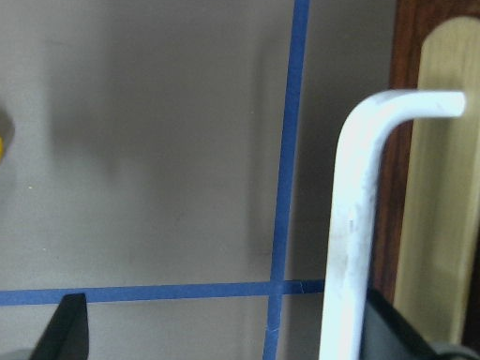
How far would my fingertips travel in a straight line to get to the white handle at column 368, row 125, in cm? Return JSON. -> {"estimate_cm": 8.3}
